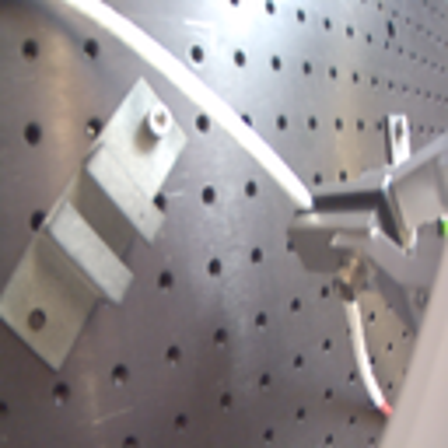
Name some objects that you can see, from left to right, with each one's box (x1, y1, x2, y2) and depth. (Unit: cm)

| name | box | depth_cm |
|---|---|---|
| metal bracket | [0, 80, 186, 371] | 10.6 |
| silver screw | [147, 102, 172, 140] | 14.5 |
| metal bracket | [385, 116, 410, 164] | 25.9 |

